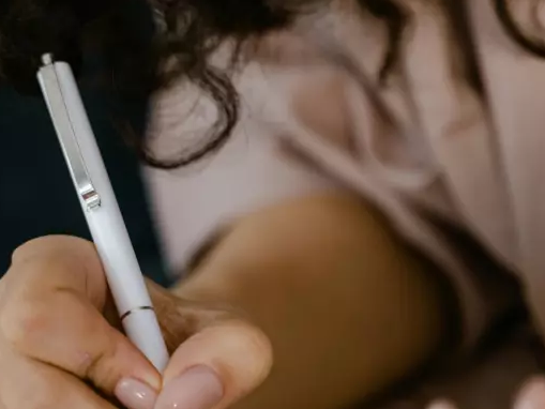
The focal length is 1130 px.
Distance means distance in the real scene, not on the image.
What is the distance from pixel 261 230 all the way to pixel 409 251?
0.09 metres

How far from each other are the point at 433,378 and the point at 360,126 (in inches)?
5.8

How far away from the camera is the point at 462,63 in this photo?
583mm

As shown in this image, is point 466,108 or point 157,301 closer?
point 157,301

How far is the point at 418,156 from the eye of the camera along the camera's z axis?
623mm

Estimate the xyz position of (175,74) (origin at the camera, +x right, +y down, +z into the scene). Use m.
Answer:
(-0.05, -0.07, 0.60)

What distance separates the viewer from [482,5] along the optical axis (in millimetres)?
565

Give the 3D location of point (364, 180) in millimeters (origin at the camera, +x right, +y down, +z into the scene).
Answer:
(51, -13, 627)

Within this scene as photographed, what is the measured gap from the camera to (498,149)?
1.91 feet

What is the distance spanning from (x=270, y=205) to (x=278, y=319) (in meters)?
0.09

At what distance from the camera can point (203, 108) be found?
63 cm

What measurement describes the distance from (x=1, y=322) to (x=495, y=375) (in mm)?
306

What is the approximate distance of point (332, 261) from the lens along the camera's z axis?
0.62 metres

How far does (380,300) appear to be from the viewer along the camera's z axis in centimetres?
63

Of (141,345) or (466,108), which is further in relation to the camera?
(466,108)

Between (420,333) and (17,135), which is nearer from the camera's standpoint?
(420,333)

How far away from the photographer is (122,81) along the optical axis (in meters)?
0.64

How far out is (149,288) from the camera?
46cm

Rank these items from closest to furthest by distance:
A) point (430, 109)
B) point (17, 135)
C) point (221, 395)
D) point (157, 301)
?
1. point (221, 395)
2. point (157, 301)
3. point (430, 109)
4. point (17, 135)

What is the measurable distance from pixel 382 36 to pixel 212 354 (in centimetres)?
26

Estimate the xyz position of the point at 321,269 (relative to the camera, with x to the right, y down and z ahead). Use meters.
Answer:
(0.03, 0.04, 0.61)

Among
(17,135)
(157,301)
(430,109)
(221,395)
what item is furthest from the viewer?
(17,135)

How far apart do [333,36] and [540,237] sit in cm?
15
